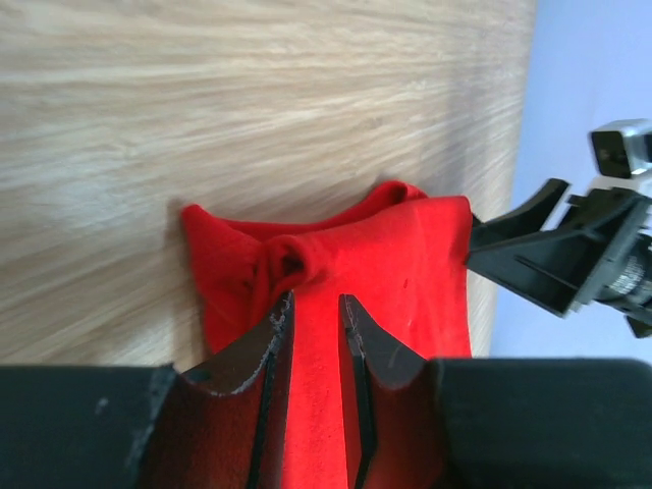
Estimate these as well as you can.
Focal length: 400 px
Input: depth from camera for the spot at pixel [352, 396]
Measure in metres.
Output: 0.079 metres
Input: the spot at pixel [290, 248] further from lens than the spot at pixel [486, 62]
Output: No
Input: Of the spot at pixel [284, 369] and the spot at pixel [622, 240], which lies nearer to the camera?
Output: The spot at pixel [284, 369]
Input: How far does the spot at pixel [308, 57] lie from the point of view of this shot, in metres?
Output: 0.171 metres
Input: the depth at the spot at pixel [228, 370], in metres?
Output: 0.075 metres
